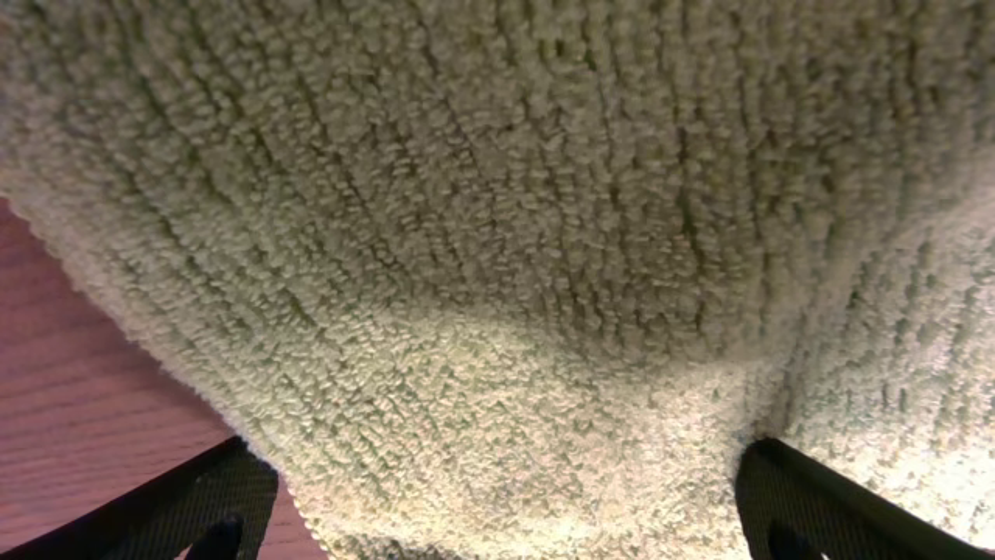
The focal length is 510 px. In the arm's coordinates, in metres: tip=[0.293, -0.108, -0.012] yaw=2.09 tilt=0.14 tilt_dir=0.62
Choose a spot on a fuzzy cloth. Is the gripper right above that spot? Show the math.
Fuzzy cloth: pixel (526, 243)
Going straight down, the gripper lands at: (495, 460)
Gap right in the picture ≈ 0.004 m
Gap up in the picture ≈ 0.047 m
Picture right, in the arm's axes = (cos(yaw), sin(yaw)) = (cos(2.09), sin(2.09)) = (-0.496, 0.868)
Picture up, in the arm's axes = (-sin(yaw), cos(yaw)) = (-0.868, -0.496)
Move = gap right × picture right + gap up × picture up = 0.004 × (-0.496, 0.868) + 0.047 × (-0.868, -0.496) = (-0.043, -0.020) m
Goal = tip + move = (0.293, -0.108) + (-0.043, -0.020) = (0.250, -0.128) m
Distance to move = √((-0.043)² + (-0.020)²) = 0.047 m
Lined up (within 0.02 m)? 0.047 ≥ 0.02, so no
